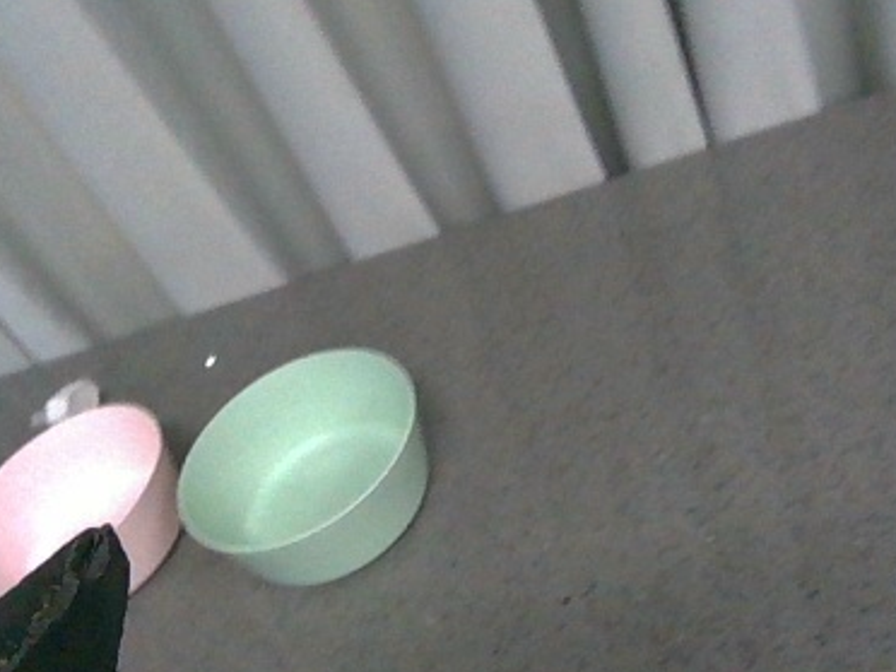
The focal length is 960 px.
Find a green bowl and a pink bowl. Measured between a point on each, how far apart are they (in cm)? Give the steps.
Green bowl: at (307, 475), depth ≈ 47.9 cm
Pink bowl: at (99, 470), depth ≈ 52.2 cm
Gap in the image plane ≈ 11.8 cm
Depth gap = 52.2 - 47.9 = 4.3 cm
Straight-line distance = √(gap in the image plane² + depth gap²) = √(11.8² + 4.3²) = 12.6 cm
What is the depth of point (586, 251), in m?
0.536
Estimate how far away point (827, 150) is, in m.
0.520
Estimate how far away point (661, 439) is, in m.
0.413
